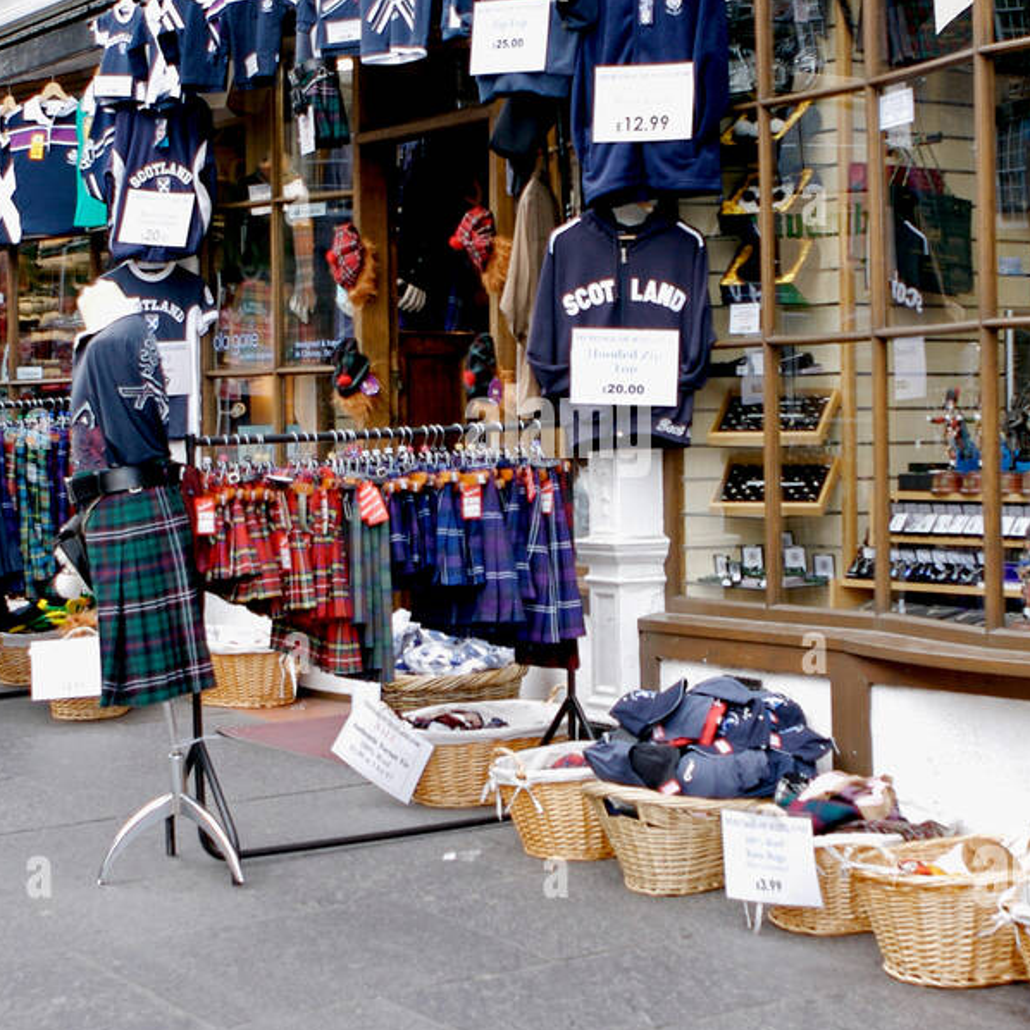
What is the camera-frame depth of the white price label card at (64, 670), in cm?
748.8
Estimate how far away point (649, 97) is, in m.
7.277
